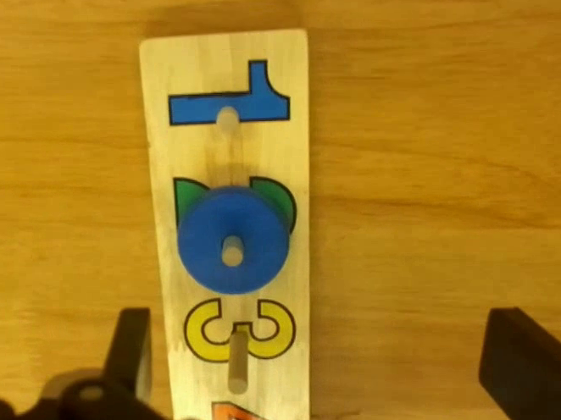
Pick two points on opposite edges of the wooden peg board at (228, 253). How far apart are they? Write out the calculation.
Actual size ≈ 5.4 cm
Endpoints: (158, 256), (308, 251)
Size in the image = √((308 - 158)² + (256 - 251)²) = 150 px
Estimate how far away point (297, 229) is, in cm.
22.1
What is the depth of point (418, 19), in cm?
20.0
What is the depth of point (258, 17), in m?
0.202
